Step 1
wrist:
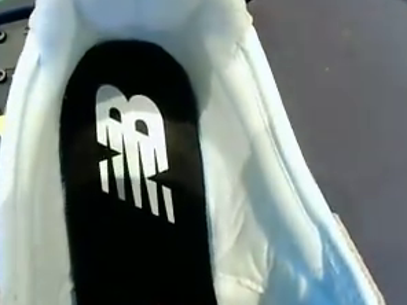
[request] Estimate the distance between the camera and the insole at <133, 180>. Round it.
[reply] About 11cm
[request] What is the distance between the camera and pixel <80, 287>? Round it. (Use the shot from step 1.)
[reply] About 10cm
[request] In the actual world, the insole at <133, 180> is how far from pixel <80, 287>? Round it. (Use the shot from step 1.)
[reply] About 5cm
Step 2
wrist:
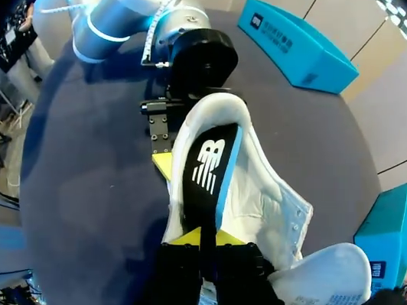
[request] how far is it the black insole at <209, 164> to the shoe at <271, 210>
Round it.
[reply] About 7cm
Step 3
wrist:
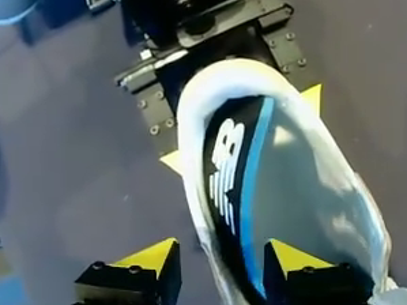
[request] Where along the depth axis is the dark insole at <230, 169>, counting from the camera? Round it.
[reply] About 13cm
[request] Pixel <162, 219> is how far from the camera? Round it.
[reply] About 25cm
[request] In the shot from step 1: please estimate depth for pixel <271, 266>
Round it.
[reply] About 9cm
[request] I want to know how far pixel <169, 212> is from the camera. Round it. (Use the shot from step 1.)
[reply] About 11cm
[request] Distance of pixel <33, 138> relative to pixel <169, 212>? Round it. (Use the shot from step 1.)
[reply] About 6cm
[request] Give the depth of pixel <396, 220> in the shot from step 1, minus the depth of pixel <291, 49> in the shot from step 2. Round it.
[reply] -12cm
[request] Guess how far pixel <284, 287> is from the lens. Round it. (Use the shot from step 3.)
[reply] About 9cm
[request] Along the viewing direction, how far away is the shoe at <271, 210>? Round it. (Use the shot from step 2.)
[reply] About 12cm
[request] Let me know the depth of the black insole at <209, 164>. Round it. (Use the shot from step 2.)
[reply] About 11cm
